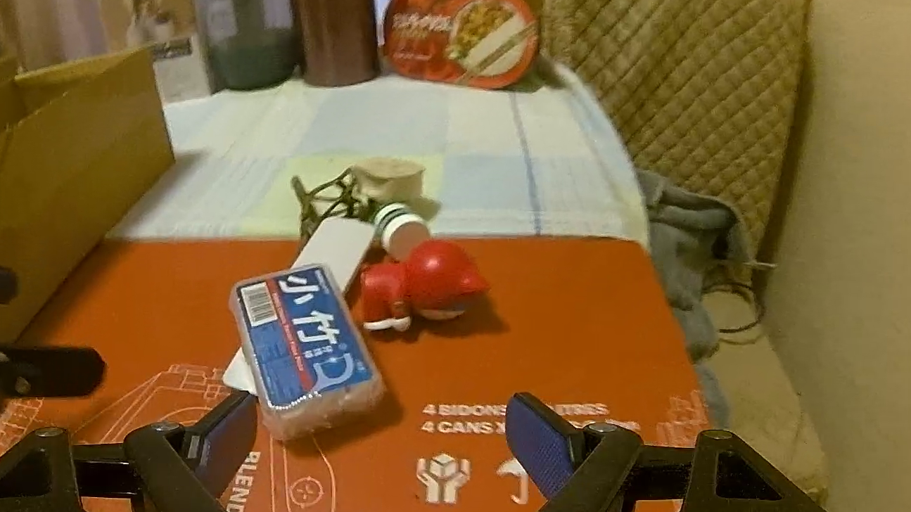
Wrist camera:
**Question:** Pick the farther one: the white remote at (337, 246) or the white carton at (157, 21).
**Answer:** That would be the white carton.

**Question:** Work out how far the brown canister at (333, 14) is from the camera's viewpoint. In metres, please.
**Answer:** 0.597 metres or so.

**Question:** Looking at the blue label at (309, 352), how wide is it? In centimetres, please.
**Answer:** That'd be about 5.0 centimetres.

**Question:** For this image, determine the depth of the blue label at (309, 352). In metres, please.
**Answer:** The blue label at (309, 352) sits about 0.243 metres away.

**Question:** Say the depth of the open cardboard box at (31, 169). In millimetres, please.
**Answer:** It's roughly 317 millimetres from the lens.

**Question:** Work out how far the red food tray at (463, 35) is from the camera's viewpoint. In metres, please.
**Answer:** Somewhere near 0.582 metres.

